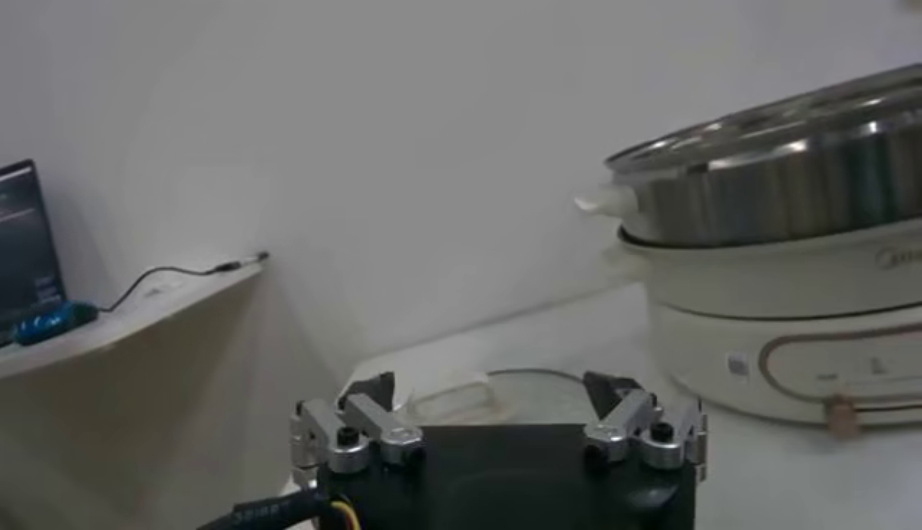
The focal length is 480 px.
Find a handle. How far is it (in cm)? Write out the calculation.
Pixel: (610, 200)
Opposite edges: (575, 201), (637, 201)
Size in pixels = 637 - 575 = 62 px
True size: about 5.4 cm
Distance = focal length * true size / size in pixels = 480 * 5.4 / 62 = 41.8 cm
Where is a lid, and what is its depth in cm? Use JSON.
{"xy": [869, 105], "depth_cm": 27.1}
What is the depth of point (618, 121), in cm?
69.9
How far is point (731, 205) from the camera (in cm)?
31.5
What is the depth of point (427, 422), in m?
0.461
